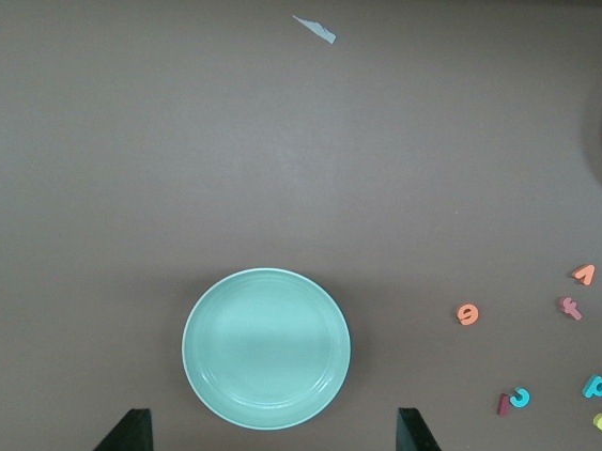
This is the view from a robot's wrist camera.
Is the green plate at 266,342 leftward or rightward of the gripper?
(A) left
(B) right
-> A
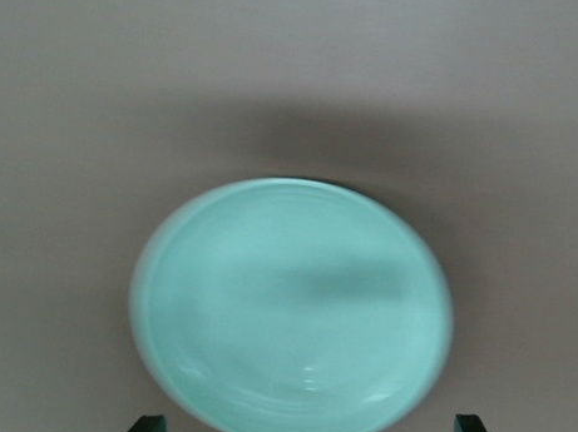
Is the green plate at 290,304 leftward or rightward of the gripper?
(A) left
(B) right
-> A
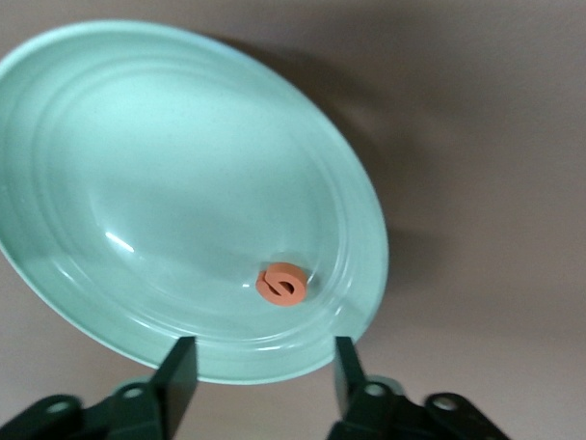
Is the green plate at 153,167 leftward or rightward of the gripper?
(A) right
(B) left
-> B
